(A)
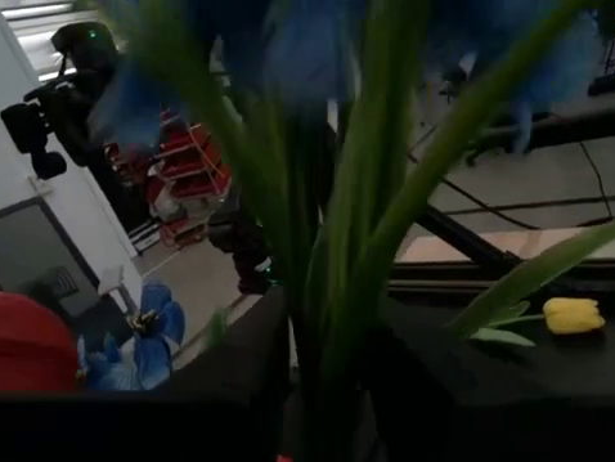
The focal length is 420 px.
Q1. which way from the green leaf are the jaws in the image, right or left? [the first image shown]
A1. Left.

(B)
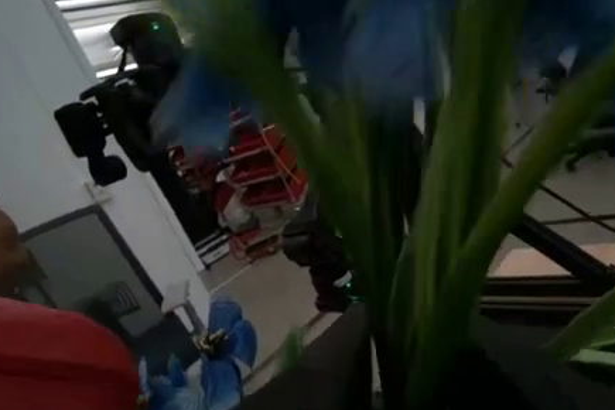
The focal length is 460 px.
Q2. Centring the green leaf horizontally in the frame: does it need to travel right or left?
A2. Left.

